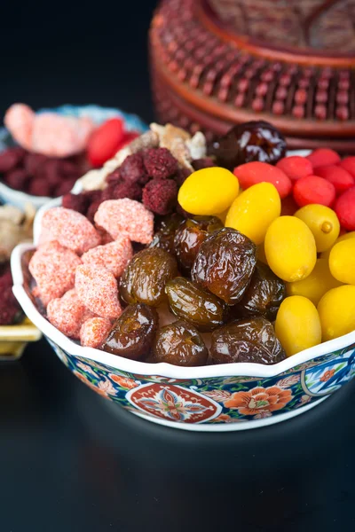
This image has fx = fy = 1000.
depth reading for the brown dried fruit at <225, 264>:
17.0 inches
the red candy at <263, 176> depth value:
18.6 inches
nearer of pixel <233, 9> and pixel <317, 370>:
Pixel <317, 370>
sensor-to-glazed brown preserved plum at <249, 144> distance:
19.5 inches
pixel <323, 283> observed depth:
18.0 inches
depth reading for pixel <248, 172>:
18.8 inches
